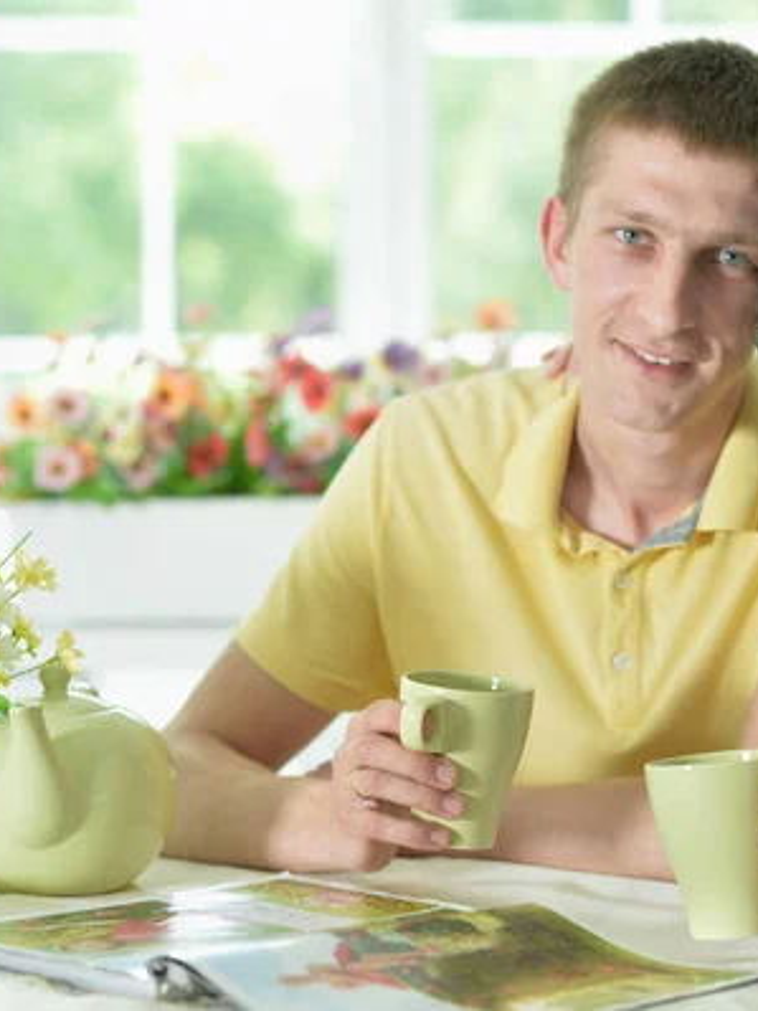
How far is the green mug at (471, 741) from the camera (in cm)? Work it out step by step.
Endpoints: (465, 673), (465, 851)
Real size ≈ 11.5 cm
Size in the image = 851 − 673 = 178 px
Focal length ≈ 3400 px
Depth = focal length × real size ÷ size in the image = 3400 × 11.5 ÷ 178 = 219.7 cm
